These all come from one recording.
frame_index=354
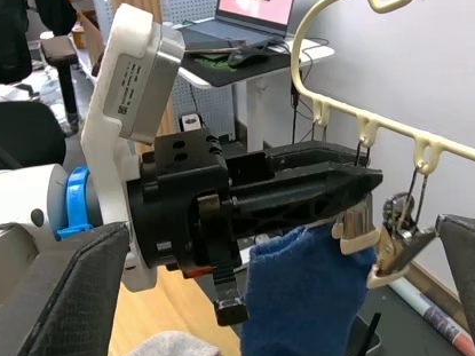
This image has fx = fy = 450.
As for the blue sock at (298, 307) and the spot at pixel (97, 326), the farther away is the blue sock at (298, 307).
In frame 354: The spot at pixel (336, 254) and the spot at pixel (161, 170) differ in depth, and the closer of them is the spot at pixel (161, 170).
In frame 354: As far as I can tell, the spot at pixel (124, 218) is 0.188 m from the camera.
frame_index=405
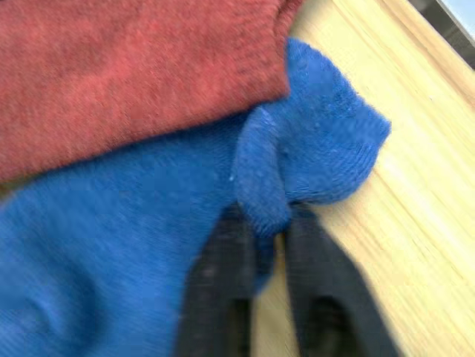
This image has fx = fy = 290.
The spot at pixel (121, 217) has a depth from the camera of 0.099 m.
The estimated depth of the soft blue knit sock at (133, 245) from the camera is 0.097 m.
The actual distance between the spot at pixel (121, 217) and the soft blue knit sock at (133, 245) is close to 0.010 m.
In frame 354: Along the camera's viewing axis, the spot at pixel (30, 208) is 0.191 m out.
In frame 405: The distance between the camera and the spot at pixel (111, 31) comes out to 0.109 m.
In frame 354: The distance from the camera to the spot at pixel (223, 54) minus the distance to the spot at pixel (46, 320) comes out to 1.114 m.
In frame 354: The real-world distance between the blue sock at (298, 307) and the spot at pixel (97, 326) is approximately 0.219 m.
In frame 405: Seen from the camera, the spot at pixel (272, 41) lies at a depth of 0.098 m.
